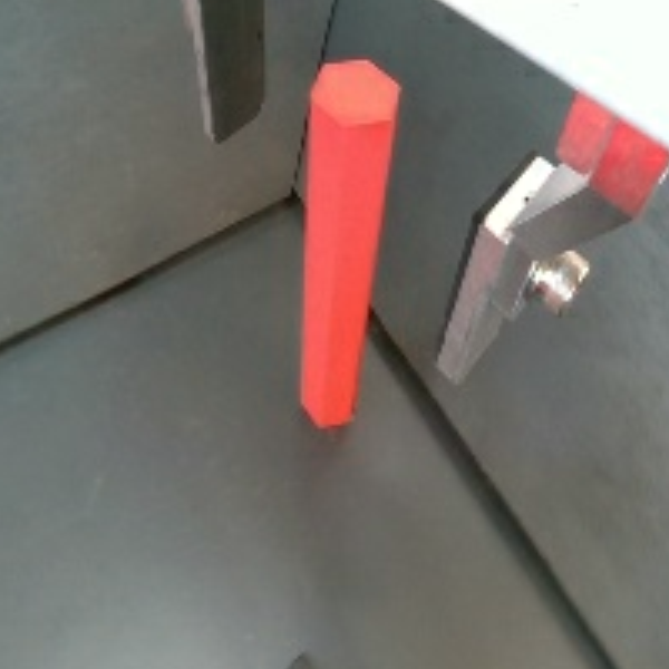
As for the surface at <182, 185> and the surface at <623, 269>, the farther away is the surface at <182, 185>.
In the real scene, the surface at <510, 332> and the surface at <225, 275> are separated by 17.7 centimeters, point to point.
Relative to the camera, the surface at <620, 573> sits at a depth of 24.1 centimeters.
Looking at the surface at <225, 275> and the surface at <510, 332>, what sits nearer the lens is the surface at <510, 332>.
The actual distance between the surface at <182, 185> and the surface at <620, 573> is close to 28.8 centimeters.
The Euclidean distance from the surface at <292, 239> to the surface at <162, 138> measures 9.9 centimeters.
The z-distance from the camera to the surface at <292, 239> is 36.2 centimeters.
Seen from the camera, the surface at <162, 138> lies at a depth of 32.5 centimeters.
